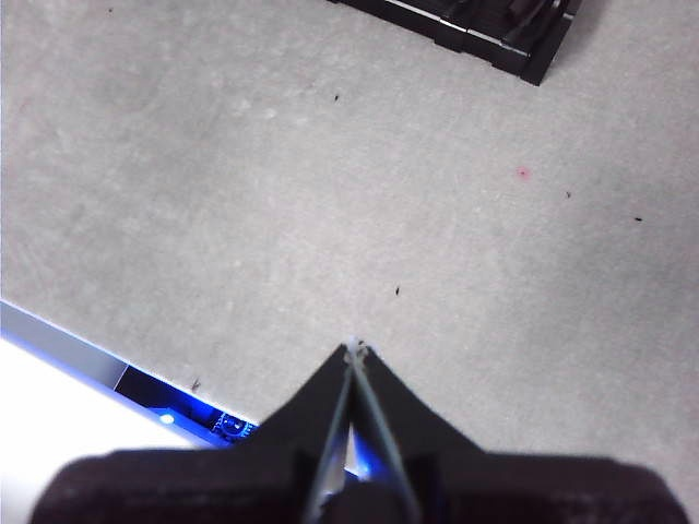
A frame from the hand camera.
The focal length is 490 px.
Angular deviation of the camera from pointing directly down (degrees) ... 12
